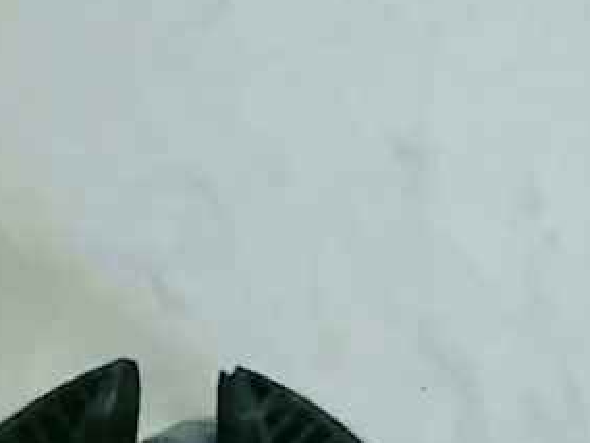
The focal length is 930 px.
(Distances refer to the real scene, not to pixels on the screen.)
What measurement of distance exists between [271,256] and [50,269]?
0.215 feet

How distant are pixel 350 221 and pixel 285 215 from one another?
0.02 metres

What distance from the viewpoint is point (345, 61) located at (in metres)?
0.27

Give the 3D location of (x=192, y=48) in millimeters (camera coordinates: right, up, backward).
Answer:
(-30, 50, -269)

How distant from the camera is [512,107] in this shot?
26.6cm

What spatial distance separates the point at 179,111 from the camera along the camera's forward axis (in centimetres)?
27.0

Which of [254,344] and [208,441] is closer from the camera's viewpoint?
[208,441]

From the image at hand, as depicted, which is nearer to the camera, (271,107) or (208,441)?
(208,441)

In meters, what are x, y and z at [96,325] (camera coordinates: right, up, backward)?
(-0.058, -0.031, -0.272)

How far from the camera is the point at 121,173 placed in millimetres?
271

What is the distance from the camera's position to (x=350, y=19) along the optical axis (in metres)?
0.27

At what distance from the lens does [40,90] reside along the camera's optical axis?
0.27 m

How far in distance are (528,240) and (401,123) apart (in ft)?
0.16

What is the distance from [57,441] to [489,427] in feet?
0.58

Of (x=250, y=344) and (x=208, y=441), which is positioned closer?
(x=208, y=441)

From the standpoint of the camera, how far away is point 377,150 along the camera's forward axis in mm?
268

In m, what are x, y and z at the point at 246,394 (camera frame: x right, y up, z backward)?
(-0.007, -0.024, -0.128)

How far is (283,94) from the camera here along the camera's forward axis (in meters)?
0.27

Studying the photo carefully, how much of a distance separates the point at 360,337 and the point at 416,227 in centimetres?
3.5

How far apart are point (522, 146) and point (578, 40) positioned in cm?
3.2

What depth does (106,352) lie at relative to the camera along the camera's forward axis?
0.27 metres
